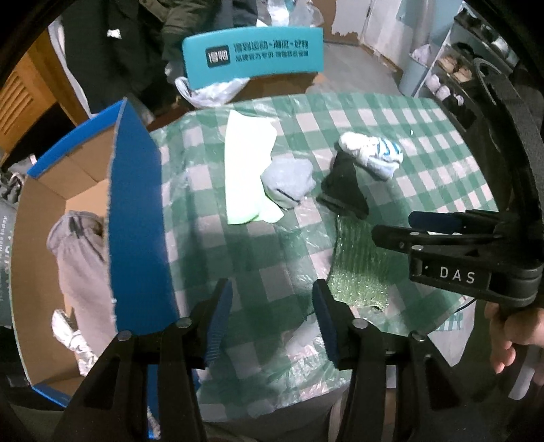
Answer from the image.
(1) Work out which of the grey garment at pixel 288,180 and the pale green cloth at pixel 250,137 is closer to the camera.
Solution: The grey garment, by the look of it.
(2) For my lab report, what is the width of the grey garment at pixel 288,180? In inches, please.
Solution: Roughly 2.0 in.
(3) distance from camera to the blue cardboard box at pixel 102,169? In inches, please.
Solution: Maybe 8.9 in.
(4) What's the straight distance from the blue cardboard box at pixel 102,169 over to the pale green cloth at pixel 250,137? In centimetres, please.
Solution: Looks like 22.6 cm.
